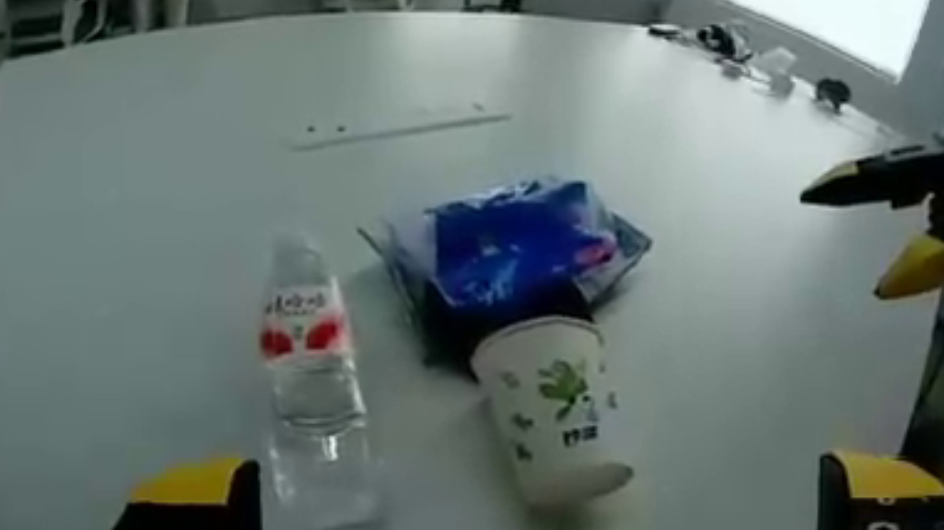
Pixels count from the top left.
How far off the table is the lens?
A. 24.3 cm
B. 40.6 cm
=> A
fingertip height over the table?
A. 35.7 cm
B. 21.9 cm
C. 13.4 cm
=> C
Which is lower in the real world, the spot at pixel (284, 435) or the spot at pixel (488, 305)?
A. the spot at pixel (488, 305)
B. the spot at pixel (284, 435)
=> B
